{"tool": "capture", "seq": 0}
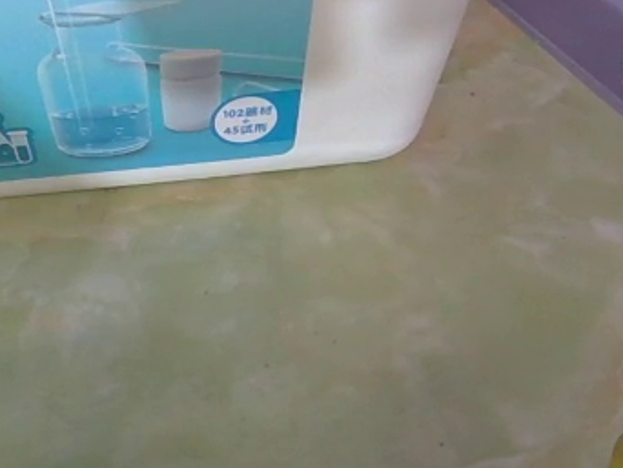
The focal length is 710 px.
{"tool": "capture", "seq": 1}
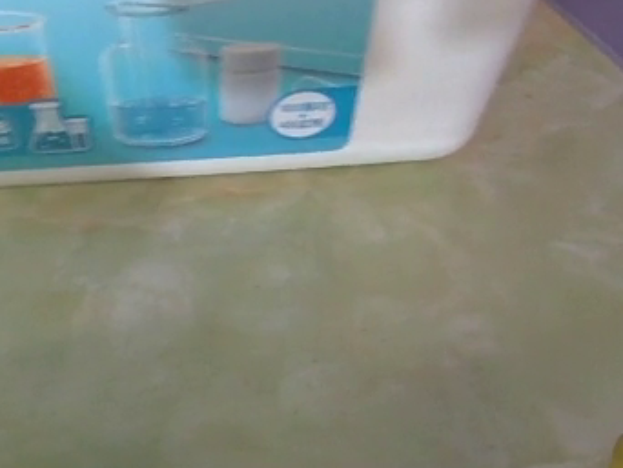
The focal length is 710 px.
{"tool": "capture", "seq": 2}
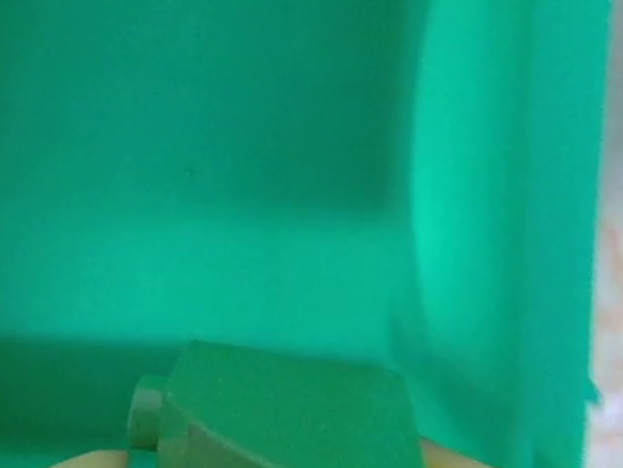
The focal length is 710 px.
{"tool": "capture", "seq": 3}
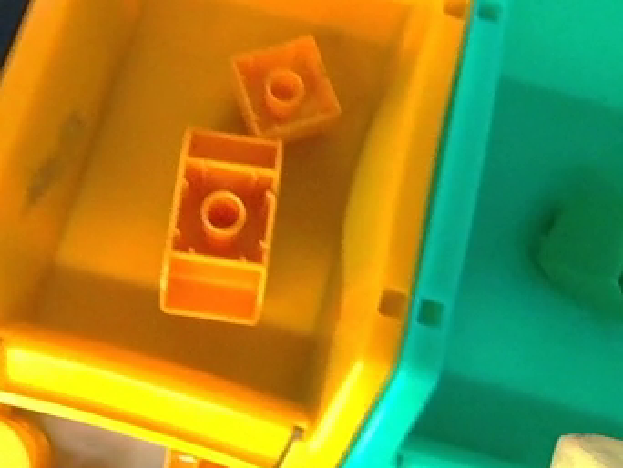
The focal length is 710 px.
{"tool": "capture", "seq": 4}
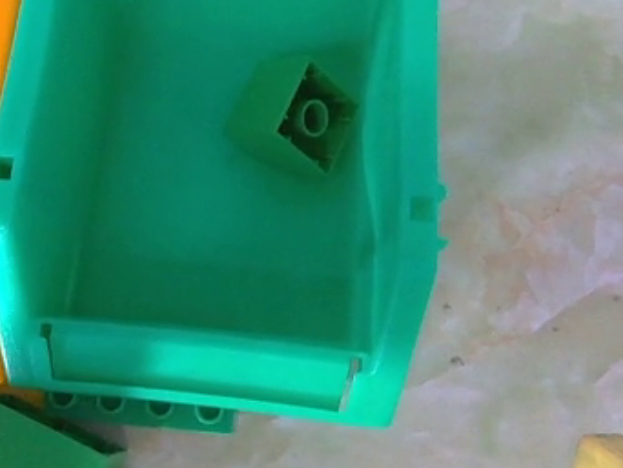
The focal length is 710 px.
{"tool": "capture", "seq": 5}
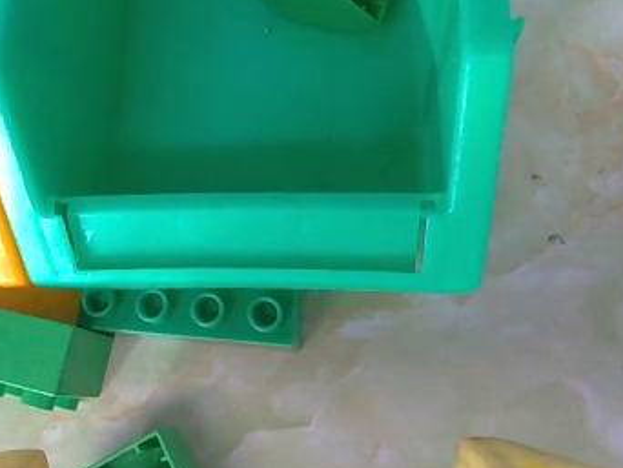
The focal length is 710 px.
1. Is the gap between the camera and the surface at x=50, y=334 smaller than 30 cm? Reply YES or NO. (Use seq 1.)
YES
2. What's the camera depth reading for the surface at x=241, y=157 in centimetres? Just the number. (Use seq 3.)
24.1
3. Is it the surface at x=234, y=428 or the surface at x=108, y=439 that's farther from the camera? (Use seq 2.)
surface at x=108, y=439
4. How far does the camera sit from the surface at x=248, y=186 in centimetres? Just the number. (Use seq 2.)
16.6
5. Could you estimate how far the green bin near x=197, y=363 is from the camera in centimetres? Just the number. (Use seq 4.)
21.4
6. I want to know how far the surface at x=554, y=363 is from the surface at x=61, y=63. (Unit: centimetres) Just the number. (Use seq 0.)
15.1
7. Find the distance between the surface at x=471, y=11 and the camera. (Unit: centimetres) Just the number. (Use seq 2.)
12.3
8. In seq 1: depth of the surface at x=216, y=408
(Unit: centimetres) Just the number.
17.8
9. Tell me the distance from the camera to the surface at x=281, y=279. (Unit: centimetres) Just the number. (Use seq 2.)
16.9
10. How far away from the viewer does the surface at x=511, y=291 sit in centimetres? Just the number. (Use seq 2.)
10.2
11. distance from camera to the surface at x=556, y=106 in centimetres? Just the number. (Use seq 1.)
26.8
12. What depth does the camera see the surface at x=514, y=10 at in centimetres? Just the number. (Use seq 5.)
23.1
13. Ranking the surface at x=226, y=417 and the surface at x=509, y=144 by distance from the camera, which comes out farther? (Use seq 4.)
surface at x=509, y=144
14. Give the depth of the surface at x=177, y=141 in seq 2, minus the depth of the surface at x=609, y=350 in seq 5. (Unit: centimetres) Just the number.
-4.2
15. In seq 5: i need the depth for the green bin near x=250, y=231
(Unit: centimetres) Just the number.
17.8
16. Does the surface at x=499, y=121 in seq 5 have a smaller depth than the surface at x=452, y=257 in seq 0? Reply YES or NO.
YES
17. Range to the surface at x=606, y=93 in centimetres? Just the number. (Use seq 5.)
22.2
